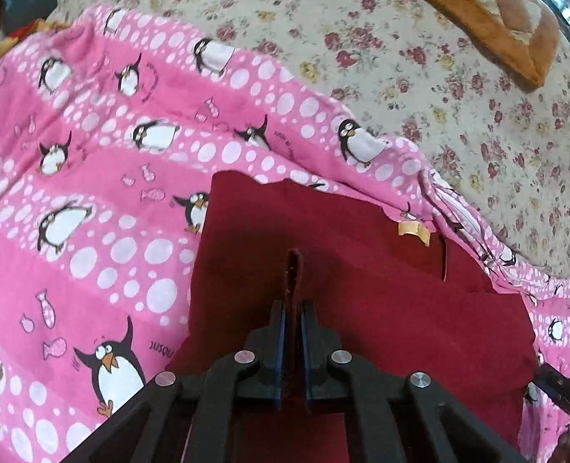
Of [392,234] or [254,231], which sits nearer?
[254,231]

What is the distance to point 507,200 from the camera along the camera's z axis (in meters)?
0.281

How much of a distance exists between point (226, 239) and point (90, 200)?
0.406ft

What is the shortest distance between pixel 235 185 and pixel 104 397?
163 millimetres

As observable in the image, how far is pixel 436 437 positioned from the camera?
3.9 centimetres

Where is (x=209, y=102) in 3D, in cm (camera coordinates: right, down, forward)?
(-8.4, -14.3, 24.8)

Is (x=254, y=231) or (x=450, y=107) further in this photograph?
(x=450, y=107)

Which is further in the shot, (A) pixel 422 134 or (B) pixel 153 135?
(A) pixel 422 134

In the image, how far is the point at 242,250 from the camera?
0.150 m

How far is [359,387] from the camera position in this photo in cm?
6.3

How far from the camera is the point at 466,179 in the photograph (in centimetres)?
27.0

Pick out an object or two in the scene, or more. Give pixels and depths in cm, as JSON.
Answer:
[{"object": "pink penguin blanket", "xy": [86, 220], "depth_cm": 14.6}]

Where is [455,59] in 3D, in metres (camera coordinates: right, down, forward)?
(0.227, -0.240, 0.228)

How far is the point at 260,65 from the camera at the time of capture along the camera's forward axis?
8.95 inches

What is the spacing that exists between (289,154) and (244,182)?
105mm

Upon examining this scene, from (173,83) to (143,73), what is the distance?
0.156 feet

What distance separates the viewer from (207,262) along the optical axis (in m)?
0.144

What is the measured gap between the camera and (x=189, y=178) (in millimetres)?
213
